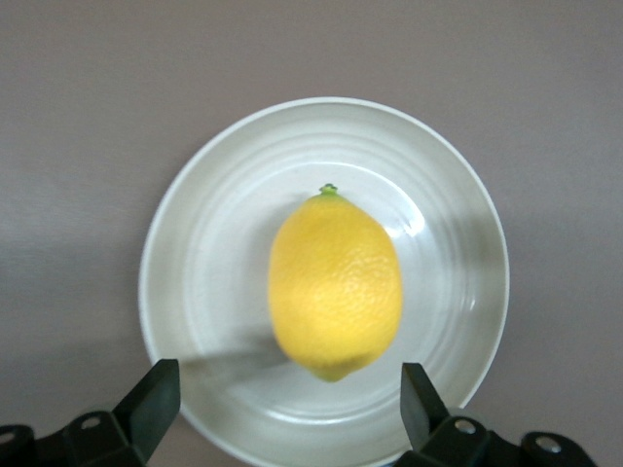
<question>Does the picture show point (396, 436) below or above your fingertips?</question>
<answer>below</answer>
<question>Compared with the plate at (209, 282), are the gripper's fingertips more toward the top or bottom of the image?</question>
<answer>bottom</answer>
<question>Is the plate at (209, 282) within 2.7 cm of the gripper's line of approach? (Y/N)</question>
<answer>N</answer>
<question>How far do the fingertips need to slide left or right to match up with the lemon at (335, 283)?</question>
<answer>1.8 cm right</answer>
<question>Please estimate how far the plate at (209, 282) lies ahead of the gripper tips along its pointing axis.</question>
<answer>3.3 cm</answer>
